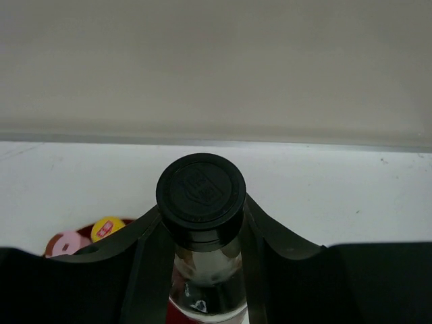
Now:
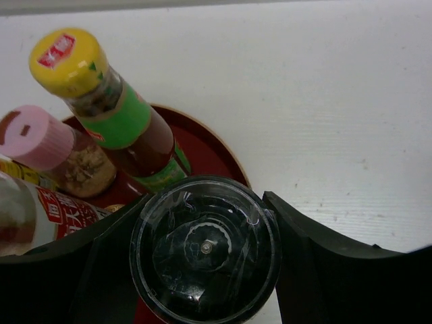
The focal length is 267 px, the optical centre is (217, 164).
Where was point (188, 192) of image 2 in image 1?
moved
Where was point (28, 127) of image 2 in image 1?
[67, 245]
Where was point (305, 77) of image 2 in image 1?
hidden
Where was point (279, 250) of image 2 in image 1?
on the gripper
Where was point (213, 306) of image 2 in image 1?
moved
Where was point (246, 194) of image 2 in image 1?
moved
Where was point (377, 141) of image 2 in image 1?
hidden
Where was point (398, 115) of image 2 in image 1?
[304, 232]
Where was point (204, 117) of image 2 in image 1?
hidden
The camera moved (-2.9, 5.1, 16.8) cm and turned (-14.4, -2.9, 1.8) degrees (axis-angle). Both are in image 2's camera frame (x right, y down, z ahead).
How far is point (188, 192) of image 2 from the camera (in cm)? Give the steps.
In image 1: it moved, so can't triangulate
Depth ≈ 11.3 cm
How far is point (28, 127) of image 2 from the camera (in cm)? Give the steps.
In image 1: (67, 245)
Lens distortion: small
With the camera's turn undone = (67, 245) rotated by (14.4, 2.9, -1.8) degrees = (92, 179)
Shift in x = 92 - 28 = 64 px
Pixels from centre = 92 - 217 = -125 px
Depth = (focal length * move right - pixels from centre * move ahead) / shift = (267 * (-2.9) - (-125) * 16.8) / 64 = (-774.3 - (-2100)) / 64 = 1325.7 / 64 = 20.7 cm
